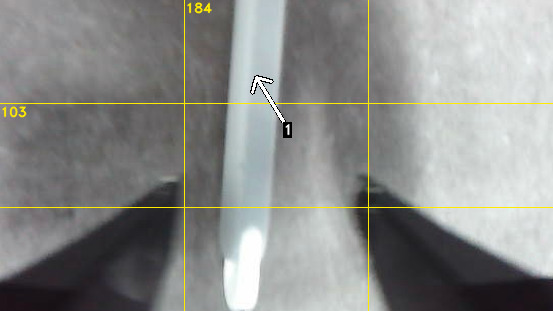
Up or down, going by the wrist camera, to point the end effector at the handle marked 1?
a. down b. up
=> b
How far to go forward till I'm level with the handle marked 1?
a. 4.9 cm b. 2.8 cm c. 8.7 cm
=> b
